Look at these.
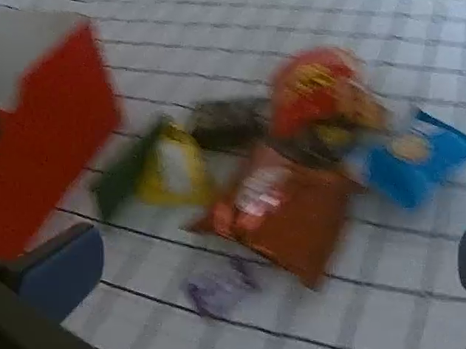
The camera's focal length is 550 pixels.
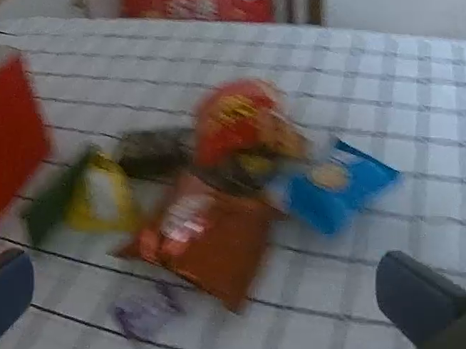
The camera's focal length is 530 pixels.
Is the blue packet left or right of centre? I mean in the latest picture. right
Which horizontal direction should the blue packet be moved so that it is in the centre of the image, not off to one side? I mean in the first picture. left
